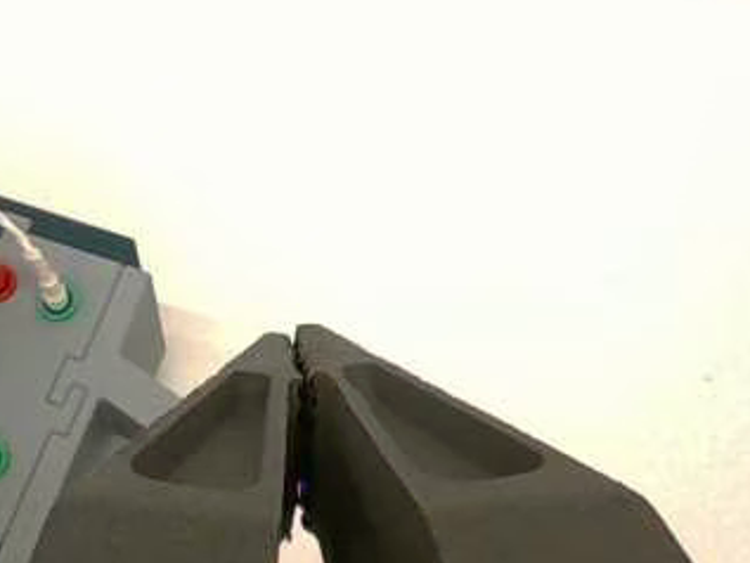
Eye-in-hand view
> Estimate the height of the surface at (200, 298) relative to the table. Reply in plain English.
It's 0 millimetres up.
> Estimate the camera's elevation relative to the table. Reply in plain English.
It's 404 millimetres up.
